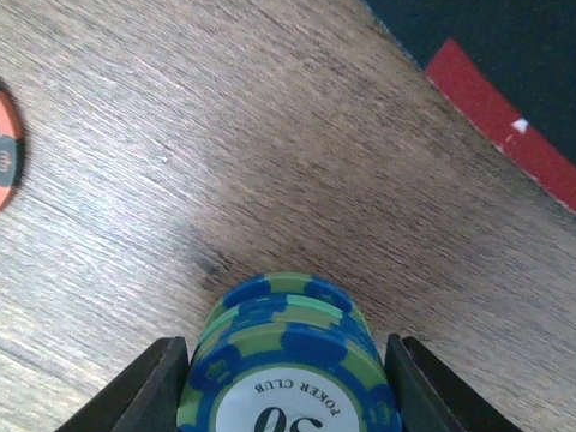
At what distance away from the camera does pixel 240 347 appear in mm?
80

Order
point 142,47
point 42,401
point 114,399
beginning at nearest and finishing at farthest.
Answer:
1. point 114,399
2. point 142,47
3. point 42,401

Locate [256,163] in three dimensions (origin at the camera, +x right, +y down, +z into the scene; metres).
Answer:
(-0.007, -0.011, 0.098)

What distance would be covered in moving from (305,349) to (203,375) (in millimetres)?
18

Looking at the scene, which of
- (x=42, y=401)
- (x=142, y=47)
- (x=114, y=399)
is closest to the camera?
(x=114, y=399)

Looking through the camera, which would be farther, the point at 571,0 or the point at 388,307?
the point at 388,307

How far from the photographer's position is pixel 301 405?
0.270 ft

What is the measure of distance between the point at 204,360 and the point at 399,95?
6.3 cm

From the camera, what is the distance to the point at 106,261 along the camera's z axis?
10.5cm

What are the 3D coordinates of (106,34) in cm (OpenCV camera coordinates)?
(-3.7, -3.7, 9.1)

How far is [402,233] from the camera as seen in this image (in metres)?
0.10

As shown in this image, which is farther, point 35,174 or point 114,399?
point 35,174

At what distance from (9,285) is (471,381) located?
110mm

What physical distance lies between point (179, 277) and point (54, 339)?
0.115 ft

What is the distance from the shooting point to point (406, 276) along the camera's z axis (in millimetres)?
105

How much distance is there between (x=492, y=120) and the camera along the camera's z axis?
0.09 meters

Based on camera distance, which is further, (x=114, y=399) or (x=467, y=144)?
(x=467, y=144)

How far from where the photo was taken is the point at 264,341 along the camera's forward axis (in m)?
0.08

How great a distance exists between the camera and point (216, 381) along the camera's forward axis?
0.08 meters

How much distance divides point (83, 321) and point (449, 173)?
0.09 meters

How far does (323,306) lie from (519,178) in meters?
0.05

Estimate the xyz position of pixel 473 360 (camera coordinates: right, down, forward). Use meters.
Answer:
(0.043, 0.033, 0.110)

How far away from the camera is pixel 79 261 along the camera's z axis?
0.10m
